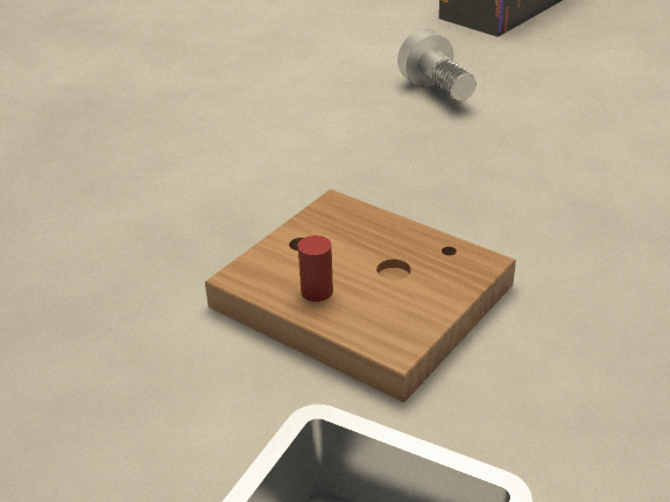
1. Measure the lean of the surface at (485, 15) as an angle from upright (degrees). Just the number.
0
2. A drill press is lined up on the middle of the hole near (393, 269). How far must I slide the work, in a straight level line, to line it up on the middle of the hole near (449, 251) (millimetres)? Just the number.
26
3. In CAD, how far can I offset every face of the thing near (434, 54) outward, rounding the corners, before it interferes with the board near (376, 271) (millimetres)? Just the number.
110
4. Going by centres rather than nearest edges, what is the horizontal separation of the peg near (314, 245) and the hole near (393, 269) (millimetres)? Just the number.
33
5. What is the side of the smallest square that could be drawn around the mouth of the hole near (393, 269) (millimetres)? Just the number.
14
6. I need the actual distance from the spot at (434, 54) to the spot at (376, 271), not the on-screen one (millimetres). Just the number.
185
